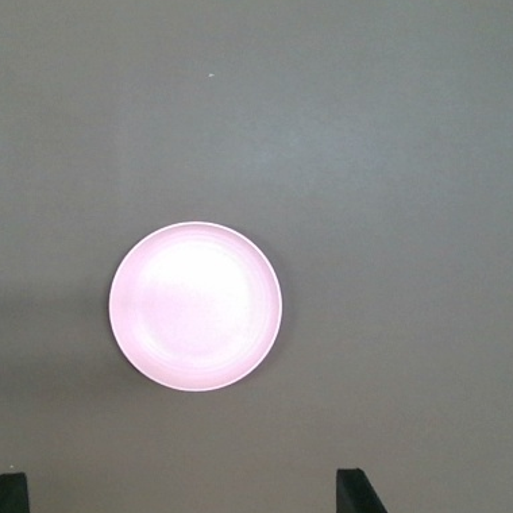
object width the pink plate: 0.197 meters.
the pink plate depth value: 0.617 meters.
